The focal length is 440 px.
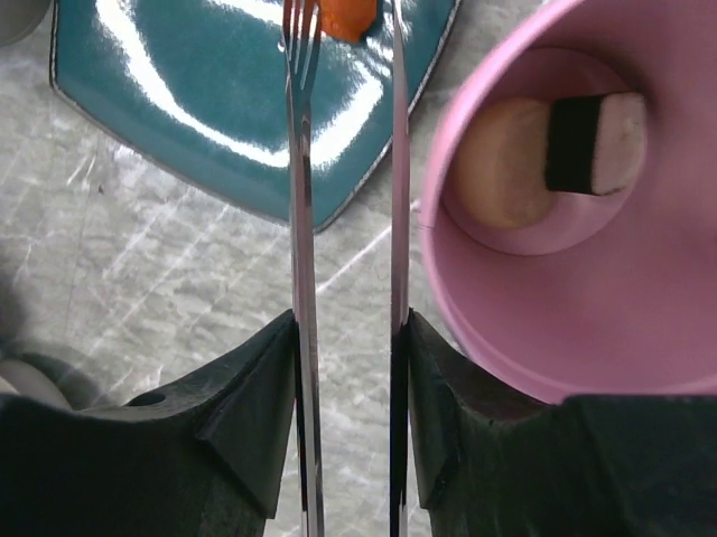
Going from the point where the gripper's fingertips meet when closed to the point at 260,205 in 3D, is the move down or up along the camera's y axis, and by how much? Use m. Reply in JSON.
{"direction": "up", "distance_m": 0.051}

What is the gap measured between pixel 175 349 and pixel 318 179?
0.551 feet

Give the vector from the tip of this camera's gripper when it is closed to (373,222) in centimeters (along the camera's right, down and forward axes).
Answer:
(0.9, -4.4, 10.4)

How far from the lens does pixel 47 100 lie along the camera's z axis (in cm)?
25.9

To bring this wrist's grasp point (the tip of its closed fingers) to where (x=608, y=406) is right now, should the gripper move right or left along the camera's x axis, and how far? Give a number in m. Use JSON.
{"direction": "right", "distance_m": 0.024}

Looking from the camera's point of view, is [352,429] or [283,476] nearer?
[352,429]

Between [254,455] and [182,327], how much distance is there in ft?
0.754

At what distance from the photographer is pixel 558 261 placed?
0.705ft

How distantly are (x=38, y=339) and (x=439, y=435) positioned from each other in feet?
1.169

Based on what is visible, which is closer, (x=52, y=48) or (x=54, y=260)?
(x=52, y=48)

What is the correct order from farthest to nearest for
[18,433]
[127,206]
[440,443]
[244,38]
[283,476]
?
[283,476]
[127,206]
[244,38]
[440,443]
[18,433]

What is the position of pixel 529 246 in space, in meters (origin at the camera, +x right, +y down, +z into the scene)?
(0.081, -0.010, 0.218)

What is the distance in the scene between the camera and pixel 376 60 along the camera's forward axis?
0.210m

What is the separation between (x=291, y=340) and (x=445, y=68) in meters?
0.164

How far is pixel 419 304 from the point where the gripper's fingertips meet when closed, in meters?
0.123

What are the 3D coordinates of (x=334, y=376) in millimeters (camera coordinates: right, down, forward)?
(-22, 73, 293)

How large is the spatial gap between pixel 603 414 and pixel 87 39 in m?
0.278

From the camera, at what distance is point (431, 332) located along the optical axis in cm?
12.0

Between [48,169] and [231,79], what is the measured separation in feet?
0.472

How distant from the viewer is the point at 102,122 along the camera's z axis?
0.235 meters

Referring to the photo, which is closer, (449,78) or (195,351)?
(449,78)

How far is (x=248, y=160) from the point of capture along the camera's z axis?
0.234 meters

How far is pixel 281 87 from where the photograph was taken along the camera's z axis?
222 millimetres

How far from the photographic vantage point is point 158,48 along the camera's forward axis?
8.81 inches

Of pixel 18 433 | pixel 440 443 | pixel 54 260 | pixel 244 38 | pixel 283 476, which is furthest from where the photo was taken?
pixel 283 476

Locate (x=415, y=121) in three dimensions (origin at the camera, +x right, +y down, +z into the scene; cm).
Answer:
(2.5, -7.6, 23.2)

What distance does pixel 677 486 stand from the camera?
0.030 meters
